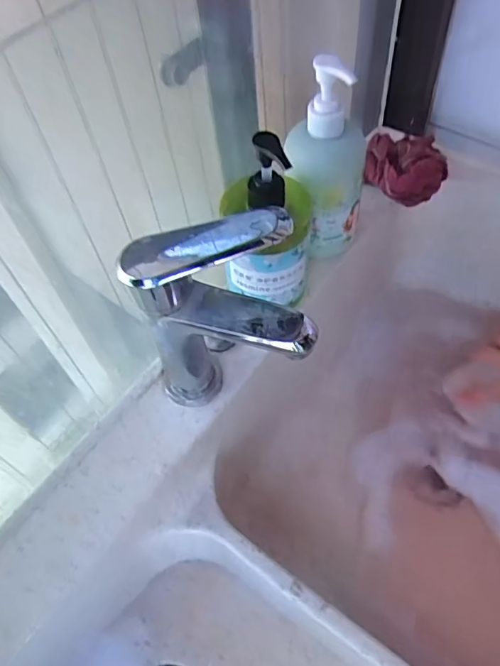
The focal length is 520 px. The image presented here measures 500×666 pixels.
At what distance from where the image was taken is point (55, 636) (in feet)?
1.309

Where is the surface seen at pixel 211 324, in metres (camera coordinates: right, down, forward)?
(-0.026, -0.006, 0.351)

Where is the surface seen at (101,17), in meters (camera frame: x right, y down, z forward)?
(-0.135, -0.287, 0.471)

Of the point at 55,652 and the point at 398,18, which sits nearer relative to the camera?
the point at 55,652

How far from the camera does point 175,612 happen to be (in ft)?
1.548

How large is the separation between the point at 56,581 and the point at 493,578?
0.416 metres

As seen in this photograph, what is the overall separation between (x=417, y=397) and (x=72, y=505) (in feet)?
1.387

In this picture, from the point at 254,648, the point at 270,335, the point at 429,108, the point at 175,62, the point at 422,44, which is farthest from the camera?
the point at 429,108

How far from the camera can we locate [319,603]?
421 millimetres

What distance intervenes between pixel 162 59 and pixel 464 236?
1.276 ft

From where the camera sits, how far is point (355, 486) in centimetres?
59.9

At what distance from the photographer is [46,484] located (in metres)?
0.424

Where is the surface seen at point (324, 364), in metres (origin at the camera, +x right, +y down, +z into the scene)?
(0.092, 0.039, 0.640)

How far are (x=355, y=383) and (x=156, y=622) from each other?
34.3 cm

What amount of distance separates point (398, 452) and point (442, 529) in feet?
0.306

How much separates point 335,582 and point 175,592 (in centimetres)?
16.5

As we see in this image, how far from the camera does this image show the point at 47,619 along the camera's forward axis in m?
0.378

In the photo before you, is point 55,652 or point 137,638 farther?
point 137,638

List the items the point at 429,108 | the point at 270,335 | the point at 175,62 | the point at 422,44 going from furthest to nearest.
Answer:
the point at 429,108 → the point at 422,44 → the point at 175,62 → the point at 270,335

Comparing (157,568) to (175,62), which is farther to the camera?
(175,62)

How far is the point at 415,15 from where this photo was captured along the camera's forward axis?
583 millimetres

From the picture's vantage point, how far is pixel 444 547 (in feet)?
1.784

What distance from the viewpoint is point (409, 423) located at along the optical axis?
0.627m
